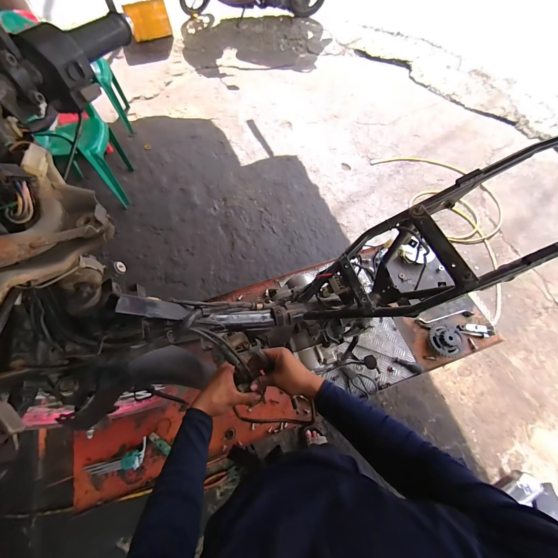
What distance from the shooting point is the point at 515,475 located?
1136 mm

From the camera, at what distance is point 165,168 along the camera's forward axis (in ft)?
7.25

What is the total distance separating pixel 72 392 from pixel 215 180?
196.7 centimetres

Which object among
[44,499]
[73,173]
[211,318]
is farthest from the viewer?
[73,173]

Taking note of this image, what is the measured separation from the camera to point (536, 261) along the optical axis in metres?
0.52

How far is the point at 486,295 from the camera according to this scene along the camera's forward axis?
164.2 centimetres

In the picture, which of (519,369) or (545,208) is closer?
(519,369)

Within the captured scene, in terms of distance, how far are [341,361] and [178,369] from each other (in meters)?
0.63

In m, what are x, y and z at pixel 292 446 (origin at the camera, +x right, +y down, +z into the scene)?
(0.066, 0.830, 1.311)

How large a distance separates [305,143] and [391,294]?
6.711ft

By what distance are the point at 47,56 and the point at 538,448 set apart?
2077mm

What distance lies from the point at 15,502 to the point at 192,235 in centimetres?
156.3

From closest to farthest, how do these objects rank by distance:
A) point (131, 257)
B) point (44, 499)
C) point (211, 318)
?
point (211, 318) < point (44, 499) < point (131, 257)

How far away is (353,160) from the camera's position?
2275 millimetres

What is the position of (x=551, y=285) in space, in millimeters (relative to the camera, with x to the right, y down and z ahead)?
(1787, 46, 1737)

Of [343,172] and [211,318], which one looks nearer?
[211,318]

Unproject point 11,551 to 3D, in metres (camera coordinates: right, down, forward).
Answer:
(-1.075, 1.094, 1.067)

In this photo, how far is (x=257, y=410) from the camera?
0.99 meters

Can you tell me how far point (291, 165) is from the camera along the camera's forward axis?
7.302ft

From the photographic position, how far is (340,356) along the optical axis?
105.5cm

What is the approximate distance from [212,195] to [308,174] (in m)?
0.80

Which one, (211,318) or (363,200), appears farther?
(363,200)

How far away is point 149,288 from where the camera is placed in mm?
1676
